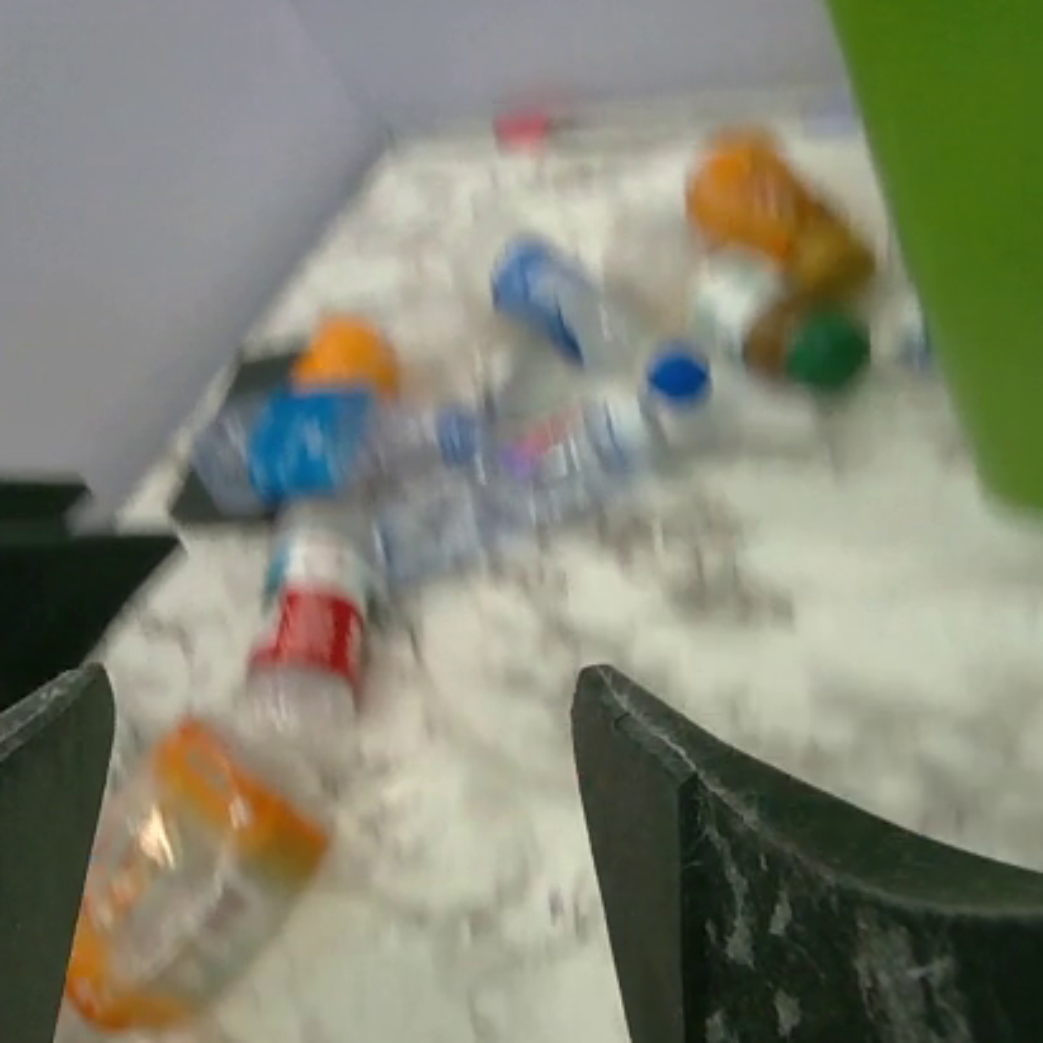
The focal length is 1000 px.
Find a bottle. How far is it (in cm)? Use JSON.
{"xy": [752, 315], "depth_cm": 50.7}
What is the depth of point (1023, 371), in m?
0.349
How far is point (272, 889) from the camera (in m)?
0.499
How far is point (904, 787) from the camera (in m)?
0.395
